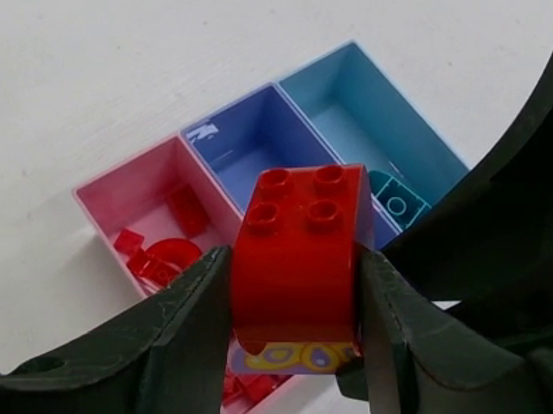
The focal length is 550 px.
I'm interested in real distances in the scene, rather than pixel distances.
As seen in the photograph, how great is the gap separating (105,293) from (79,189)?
8.5 centimetres

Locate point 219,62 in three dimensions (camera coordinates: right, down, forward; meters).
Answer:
(-0.047, -0.121, 0.466)

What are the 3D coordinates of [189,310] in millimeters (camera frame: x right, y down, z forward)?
(-16, 19, 102)

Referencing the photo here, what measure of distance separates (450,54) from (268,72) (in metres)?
0.173

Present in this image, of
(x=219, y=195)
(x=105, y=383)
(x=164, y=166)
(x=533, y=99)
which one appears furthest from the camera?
(x=164, y=166)

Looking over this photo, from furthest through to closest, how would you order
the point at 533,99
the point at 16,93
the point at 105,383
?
the point at 16,93 > the point at 533,99 > the point at 105,383

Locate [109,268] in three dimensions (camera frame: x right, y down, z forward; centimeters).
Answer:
(-11.4, 4.2, 38.6)

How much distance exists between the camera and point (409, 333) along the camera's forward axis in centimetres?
8.6

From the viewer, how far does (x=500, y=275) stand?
178mm

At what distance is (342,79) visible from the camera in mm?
434

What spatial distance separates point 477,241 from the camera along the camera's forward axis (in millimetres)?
169

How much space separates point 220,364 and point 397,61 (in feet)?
1.364

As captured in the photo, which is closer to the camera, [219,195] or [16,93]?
[219,195]

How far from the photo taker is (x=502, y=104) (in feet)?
1.586

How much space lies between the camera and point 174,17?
47.9 cm

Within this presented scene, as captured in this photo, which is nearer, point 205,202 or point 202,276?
point 202,276

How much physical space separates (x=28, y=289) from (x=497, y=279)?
30.8cm

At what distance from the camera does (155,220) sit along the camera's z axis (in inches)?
15.71

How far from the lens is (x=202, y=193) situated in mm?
371

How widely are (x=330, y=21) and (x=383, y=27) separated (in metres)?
0.049

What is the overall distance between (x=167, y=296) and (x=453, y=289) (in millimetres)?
114

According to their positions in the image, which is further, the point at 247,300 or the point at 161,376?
the point at 247,300

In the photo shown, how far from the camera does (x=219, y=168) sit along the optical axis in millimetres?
419
